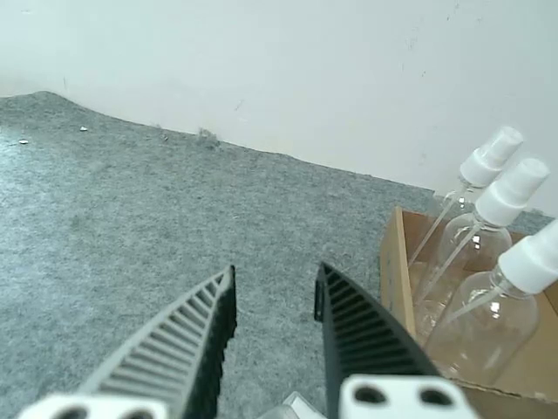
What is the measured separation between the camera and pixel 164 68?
0.574 m

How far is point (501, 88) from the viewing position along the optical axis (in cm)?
47.7

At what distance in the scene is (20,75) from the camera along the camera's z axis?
64.2cm

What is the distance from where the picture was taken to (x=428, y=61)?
19.00 inches

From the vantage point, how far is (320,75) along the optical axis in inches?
20.84

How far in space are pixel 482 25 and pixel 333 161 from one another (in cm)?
25.1

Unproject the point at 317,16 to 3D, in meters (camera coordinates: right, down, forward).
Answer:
(0.049, -0.239, 0.481)

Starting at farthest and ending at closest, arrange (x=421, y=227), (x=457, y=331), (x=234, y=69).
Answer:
(x=234, y=69) > (x=421, y=227) > (x=457, y=331)

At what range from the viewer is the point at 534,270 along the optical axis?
0.223 meters

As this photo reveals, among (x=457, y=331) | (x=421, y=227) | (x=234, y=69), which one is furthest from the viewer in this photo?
(x=234, y=69)

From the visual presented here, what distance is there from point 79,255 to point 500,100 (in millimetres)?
508

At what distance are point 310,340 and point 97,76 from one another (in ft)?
1.695

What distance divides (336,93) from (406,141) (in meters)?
0.120

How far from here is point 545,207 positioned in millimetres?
556

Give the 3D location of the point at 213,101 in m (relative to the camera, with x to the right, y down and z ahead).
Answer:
(-0.096, -0.165, 0.586)

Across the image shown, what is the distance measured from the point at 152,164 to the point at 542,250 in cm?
42.2

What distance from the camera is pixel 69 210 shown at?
42.3 cm

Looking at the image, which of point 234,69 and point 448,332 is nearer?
point 448,332

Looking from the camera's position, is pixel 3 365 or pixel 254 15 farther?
pixel 254 15

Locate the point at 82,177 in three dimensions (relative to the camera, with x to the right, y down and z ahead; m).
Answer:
(-0.231, -0.042, 0.467)

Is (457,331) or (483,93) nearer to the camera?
(457,331)

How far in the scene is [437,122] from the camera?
0.524m

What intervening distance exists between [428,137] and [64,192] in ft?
1.523
